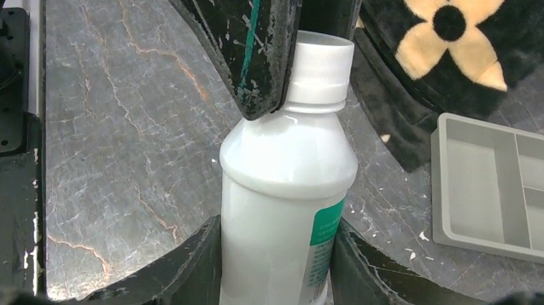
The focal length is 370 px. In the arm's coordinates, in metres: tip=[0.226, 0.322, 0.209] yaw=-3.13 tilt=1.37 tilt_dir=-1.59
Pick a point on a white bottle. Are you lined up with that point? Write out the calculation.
White bottle: at (289, 163)
Spot straight below the gripper: (276, 223)
Error right in the image ≈ -0.004 m
Error up in the image ≈ -0.001 m
Image right, in the arm's axes = (cos(yaw), sin(yaw)) = (cos(-3.13), sin(-3.13)) = (-1.000, -0.012)
Image up, in the arm's axes = (-sin(yaw), cos(yaw)) = (0.012, -1.000)
Move = error right × image right + error up × image up = -0.004 × (-1.000, -0.012) + (-0.001) × (0.012, -1.000) = (0.004, 0.001) m
New position = tip + move = (0.226, 0.322) + (0.004, 0.001) = (0.230, 0.323) m
Length of the move = √(0.004² + 0.001²) = 0.004 m
Lined up (within 0.02 m)? 0.004 < 0.02, so yes
